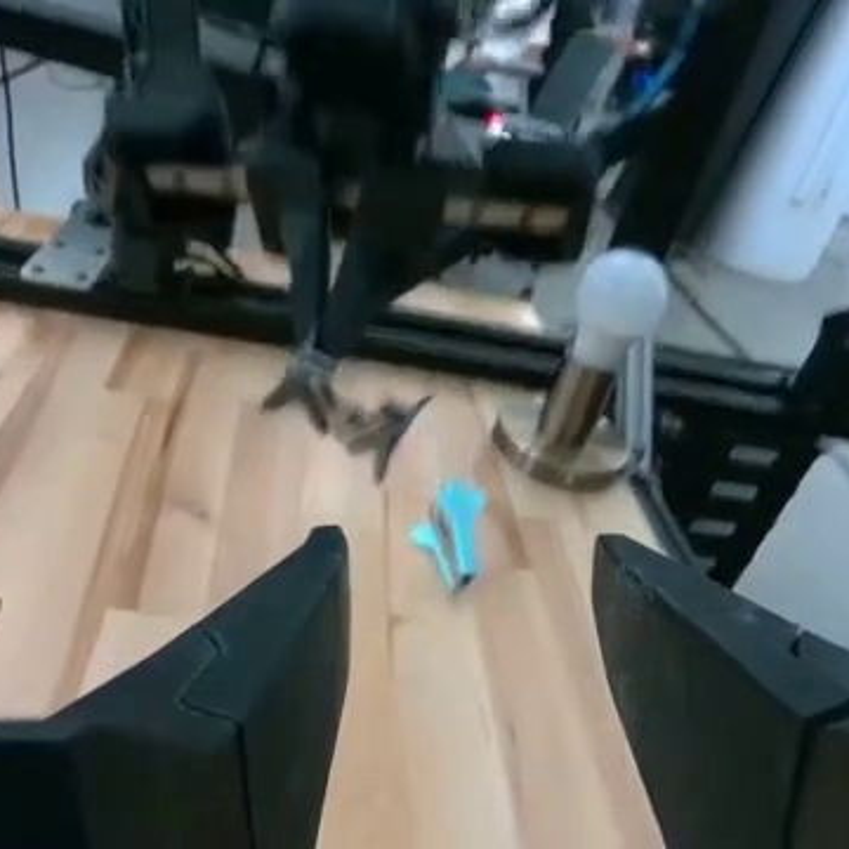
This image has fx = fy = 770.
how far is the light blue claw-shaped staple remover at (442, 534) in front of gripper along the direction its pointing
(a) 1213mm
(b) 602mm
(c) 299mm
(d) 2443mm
c
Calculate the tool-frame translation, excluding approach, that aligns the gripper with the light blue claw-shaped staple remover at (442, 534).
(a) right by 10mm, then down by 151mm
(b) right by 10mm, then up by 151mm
a
